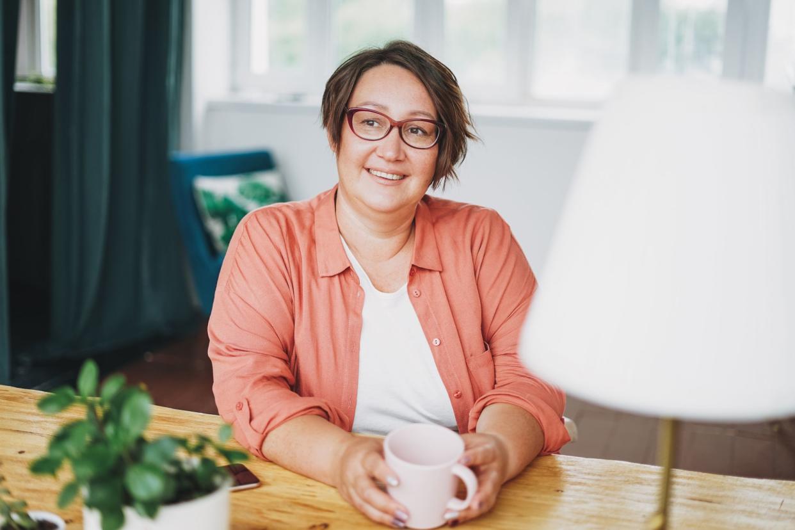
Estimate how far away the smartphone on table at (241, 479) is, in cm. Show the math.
Edges: (231, 488), (260, 481)
Real span ≈ 4.0 cm
Span in the image = √((260 - 231)² + (488 - 481)²) = 30 px
Focal length ≈ 830 px
Distance from the camera = focal length · real span / span in the image = 830 · 4.0 / 30 = 110.7 cm
